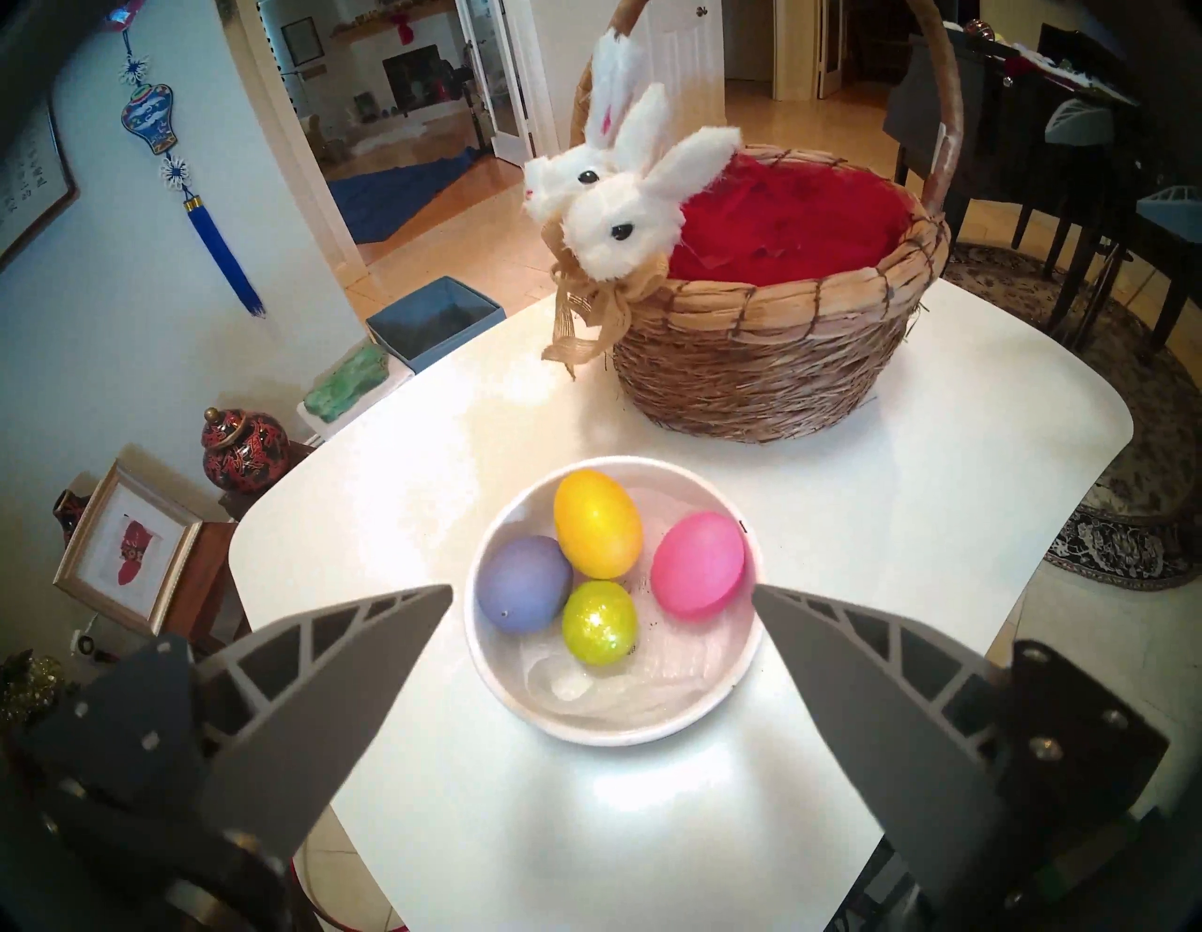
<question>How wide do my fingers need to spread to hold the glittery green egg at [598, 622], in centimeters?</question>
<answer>3.3 centimeters</answer>
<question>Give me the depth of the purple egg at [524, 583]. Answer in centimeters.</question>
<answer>20.1 centimeters</answer>
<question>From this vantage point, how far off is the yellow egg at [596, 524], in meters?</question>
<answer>0.206 meters</answer>
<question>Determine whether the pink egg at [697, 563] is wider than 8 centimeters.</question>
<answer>No</answer>
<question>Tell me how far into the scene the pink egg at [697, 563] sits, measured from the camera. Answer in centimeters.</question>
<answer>20.1 centimeters</answer>
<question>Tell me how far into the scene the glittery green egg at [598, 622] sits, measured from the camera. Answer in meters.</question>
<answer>0.193 meters</answer>
